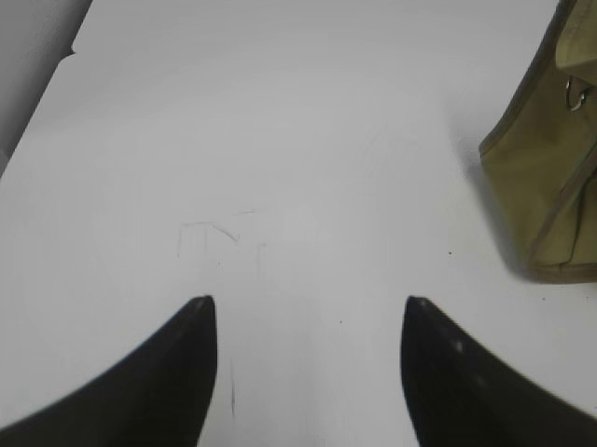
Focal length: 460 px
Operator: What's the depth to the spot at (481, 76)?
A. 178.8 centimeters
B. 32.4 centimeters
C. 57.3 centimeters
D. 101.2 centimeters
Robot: C.
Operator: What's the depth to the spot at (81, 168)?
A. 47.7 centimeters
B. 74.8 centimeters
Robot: A.
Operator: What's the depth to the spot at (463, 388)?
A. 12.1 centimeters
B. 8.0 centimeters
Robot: B.
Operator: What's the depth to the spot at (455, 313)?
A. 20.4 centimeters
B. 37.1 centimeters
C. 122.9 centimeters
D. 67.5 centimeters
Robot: B.
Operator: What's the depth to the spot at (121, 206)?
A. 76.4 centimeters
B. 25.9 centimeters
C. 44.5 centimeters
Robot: C.
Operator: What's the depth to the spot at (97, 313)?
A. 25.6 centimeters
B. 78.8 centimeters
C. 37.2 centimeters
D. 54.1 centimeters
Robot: C.
